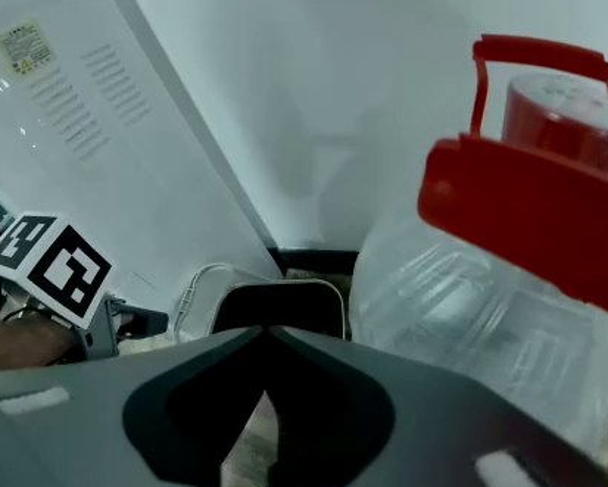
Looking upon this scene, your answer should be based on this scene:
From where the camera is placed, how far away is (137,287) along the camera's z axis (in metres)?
0.273

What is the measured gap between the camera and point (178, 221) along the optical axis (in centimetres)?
32.5

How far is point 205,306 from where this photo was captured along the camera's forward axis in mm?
400

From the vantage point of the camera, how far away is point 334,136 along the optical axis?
31.3cm

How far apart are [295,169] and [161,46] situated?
1.008 ft

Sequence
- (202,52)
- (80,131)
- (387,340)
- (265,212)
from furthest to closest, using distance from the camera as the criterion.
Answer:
(265,212) → (202,52) → (80,131) → (387,340)

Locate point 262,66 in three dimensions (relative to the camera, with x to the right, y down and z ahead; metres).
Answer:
(-0.050, -0.239, 0.243)

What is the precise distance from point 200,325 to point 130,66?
0.454 m

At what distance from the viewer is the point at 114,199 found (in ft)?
0.737

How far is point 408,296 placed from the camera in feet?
0.425

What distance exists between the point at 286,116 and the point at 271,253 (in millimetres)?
372

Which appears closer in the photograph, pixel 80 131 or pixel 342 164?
pixel 80 131

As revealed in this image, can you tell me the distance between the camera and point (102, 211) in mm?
212

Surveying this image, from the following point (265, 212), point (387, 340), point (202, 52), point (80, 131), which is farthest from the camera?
point (265, 212)

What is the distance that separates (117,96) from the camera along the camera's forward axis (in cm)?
19.3

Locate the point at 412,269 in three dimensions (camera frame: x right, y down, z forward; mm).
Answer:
(67, 17, 133)

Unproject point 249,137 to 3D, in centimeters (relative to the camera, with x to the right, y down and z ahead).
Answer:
(-9.1, -18.2, 34.6)

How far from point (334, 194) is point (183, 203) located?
0.885 feet

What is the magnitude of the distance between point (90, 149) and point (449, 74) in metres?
0.445

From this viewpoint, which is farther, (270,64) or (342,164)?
(342,164)

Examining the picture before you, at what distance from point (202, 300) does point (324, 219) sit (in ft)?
0.973

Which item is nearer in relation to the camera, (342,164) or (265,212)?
(342,164)

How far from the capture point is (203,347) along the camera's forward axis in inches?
3.18
